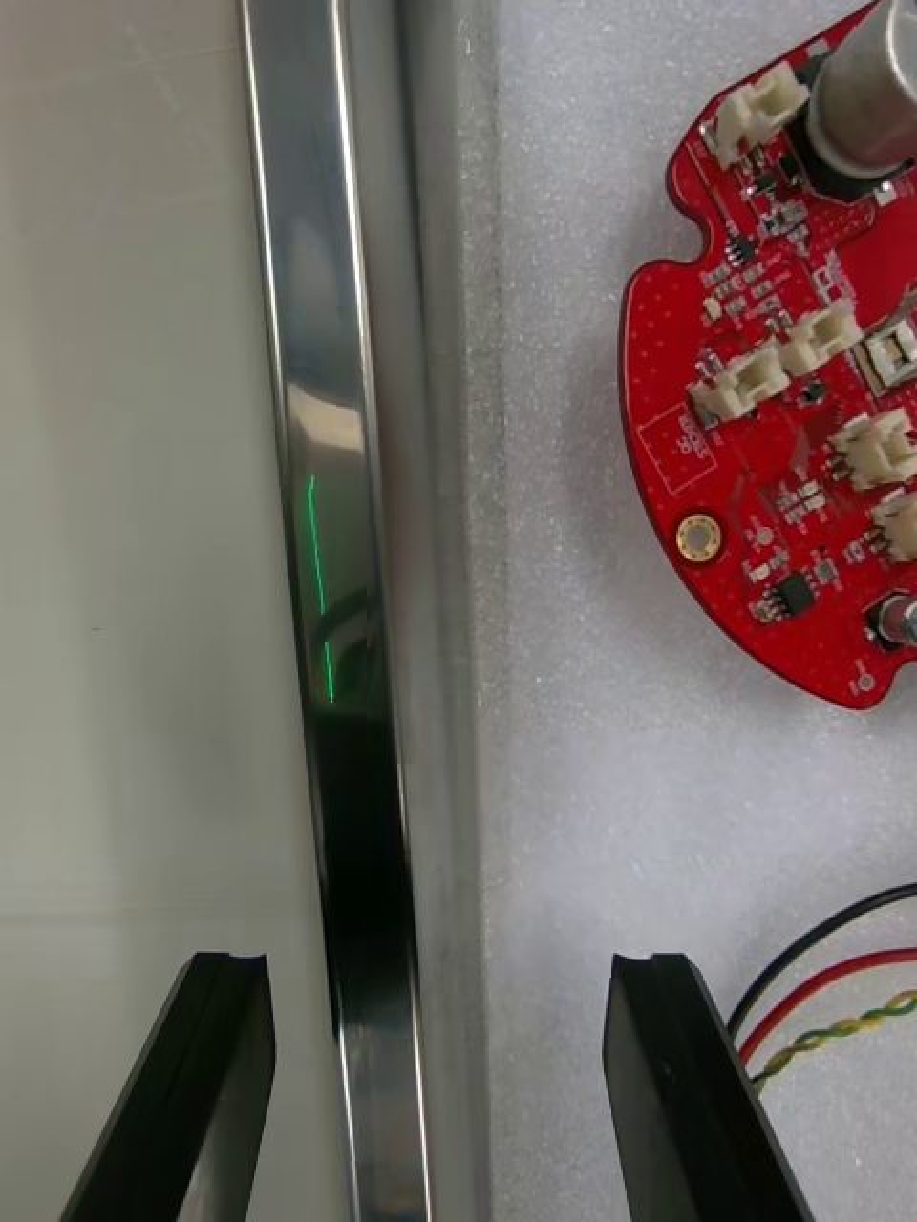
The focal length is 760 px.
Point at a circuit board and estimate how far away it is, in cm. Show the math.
Position in the image: (805, 442)
Edge pixels: (767, 65), (767, 669)
Span in pixels = 669 − 65 = 604 px
True span ≈ 7.2 cm
Distance from the camera = focal length × true span / span in pixels = 760 × 7.2 / 604 = 9.1 cm
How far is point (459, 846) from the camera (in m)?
0.12
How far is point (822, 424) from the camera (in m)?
0.09
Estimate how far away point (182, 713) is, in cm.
11.7
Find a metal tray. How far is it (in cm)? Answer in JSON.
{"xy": [352, 575], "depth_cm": 9.7}
